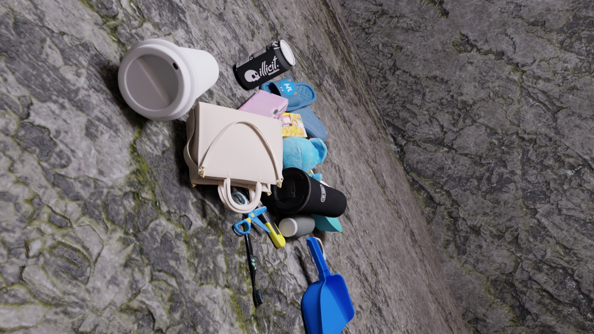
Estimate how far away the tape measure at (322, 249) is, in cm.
112.6
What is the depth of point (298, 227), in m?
1.00
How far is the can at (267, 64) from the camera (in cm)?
111.0
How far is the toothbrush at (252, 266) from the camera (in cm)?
84.9
